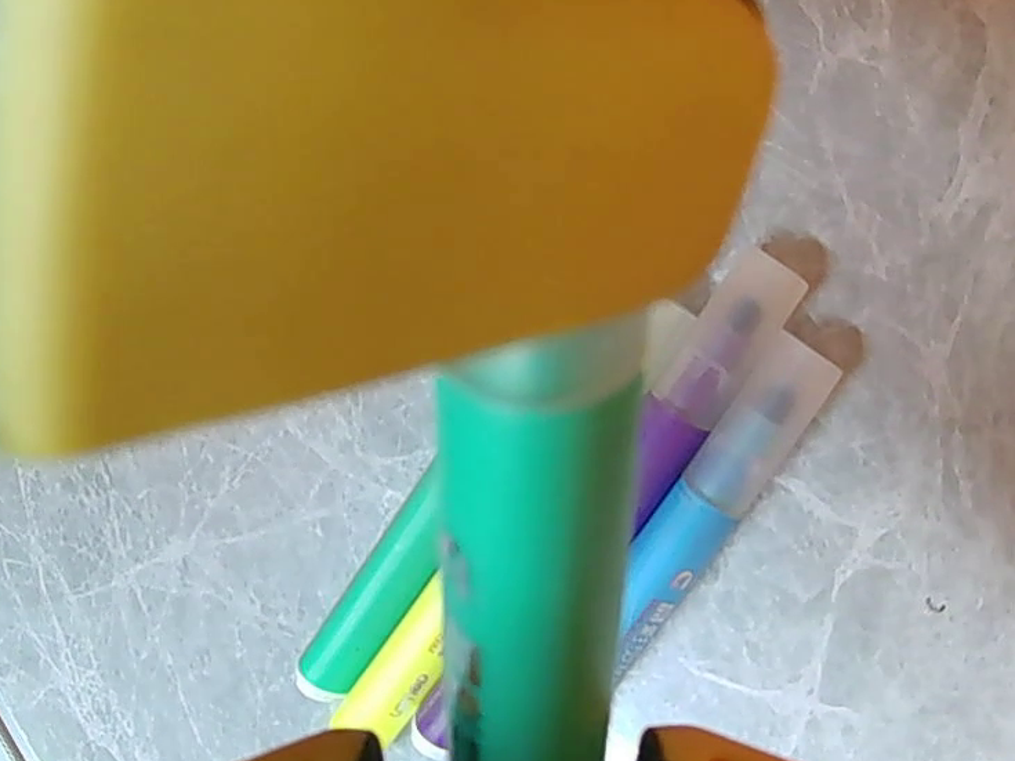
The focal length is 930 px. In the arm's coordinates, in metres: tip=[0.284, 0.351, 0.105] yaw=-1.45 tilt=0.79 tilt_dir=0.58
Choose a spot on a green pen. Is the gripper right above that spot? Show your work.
Green pen: at (533, 597)
Where the gripper would land: (506, 738)
Gap right in the picture: about 0.013 m
Gap up in the picture: about 0.020 m
Picture right, in the arm's axes = (cos(yaw), sin(yaw)) = (cos(-1.45), sin(-1.45)) = (0.121, -0.993)
Picture up, in the arm's axes = (-sin(yaw), cos(yaw)) = (0.993, 0.121)
Move = gap right * picture right + gap up * picture up = 0.013 * (0.121, -0.993) + 0.020 * (0.993, 0.121) = (0.021, -0.010) m
Target = tip + move = (0.284, 0.351) + (0.021, -0.010) = (0.305, 0.341) m
Distance to move = sqrt(0.021^2 + (-0.010)^2) = 0.023 m
Lined up (within 0.02 m)? 0.023 >= 0.02, so no
